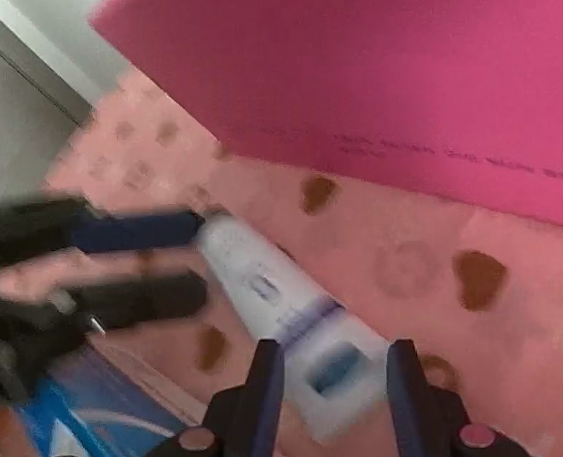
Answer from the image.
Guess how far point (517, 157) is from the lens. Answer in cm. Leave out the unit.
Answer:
9.8
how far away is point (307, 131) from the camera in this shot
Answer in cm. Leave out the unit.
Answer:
15.7
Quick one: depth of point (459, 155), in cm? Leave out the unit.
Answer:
11.5
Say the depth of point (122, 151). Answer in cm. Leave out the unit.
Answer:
33.1
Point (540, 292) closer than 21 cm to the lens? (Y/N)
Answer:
Y.
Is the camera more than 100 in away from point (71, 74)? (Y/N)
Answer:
N.
